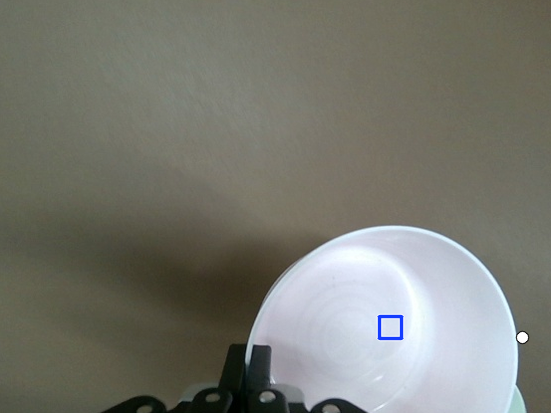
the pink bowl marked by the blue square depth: 18.4 cm.
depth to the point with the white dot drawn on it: 29.4 cm.
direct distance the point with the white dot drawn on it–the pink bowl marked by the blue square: 18.1 cm.
